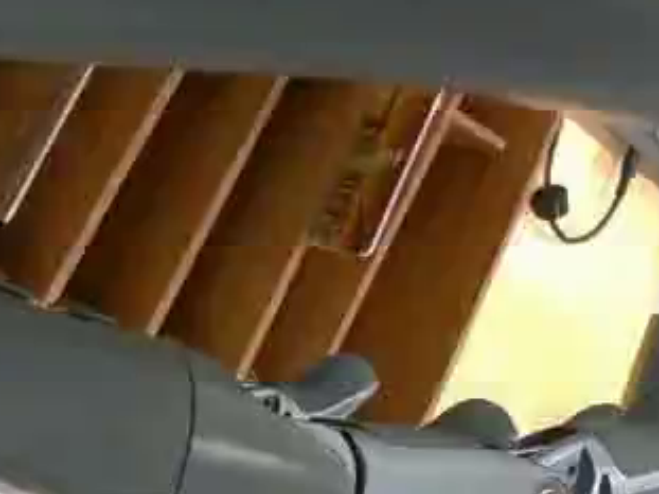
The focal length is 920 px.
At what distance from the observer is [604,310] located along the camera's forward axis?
0.637 metres

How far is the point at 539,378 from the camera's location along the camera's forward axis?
595 mm

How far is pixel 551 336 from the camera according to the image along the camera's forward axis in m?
0.595

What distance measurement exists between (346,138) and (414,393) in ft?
0.264

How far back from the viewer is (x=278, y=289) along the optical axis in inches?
10.21

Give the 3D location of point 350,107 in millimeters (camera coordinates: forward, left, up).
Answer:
(269, -7, 41)

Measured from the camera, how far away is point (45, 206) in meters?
0.245

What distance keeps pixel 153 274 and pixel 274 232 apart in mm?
36

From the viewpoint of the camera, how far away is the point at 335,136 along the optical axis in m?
0.269

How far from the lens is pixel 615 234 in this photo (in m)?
0.623

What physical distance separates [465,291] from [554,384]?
0.352 meters

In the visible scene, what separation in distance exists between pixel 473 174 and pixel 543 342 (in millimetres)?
316

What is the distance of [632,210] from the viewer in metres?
0.632

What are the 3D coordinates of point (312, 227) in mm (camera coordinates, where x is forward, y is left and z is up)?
(261, 4, 6)

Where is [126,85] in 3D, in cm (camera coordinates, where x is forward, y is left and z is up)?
(24.7, 5.2, 4.2)

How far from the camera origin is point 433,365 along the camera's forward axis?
28.2 centimetres
